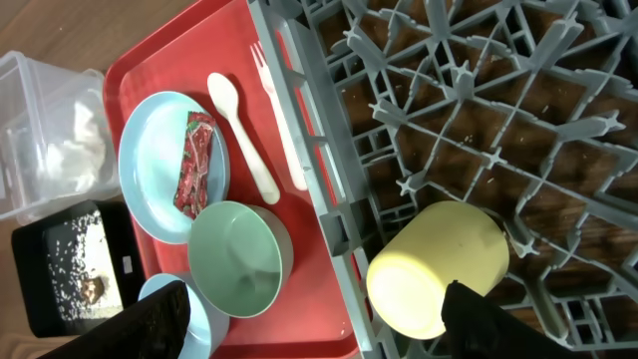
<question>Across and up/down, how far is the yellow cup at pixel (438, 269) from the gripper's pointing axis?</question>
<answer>right by 7.0 cm, down by 5.4 cm</answer>
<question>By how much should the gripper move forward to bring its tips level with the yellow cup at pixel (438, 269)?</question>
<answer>7.6 cm</answer>
